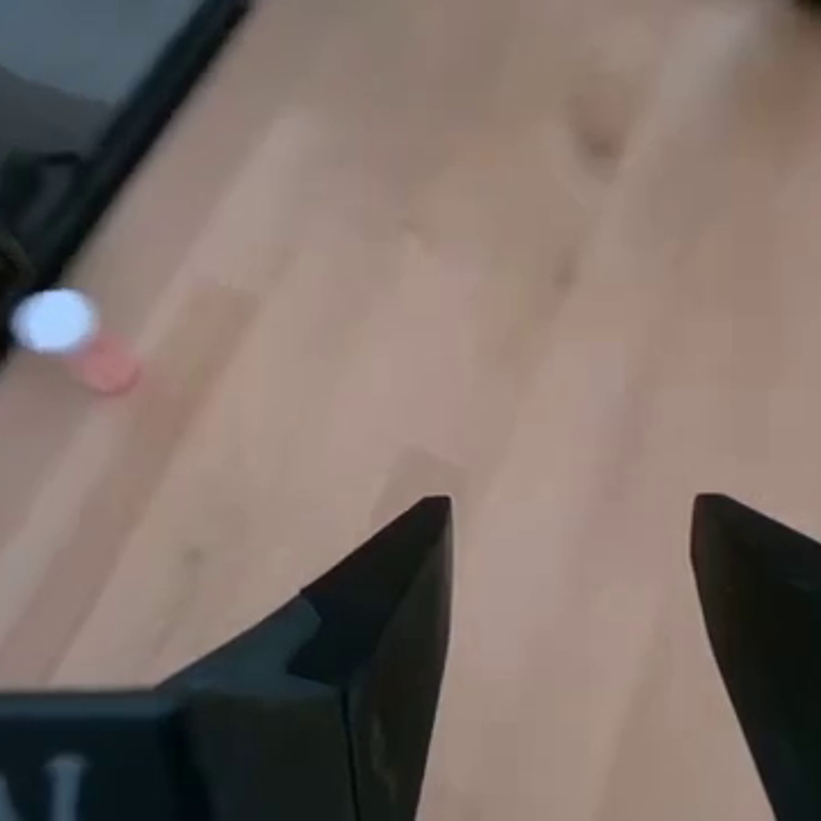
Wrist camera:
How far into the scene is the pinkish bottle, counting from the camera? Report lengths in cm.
Around 29.4 cm.
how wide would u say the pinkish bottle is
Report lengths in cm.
Around 2.4 cm, I'd say.
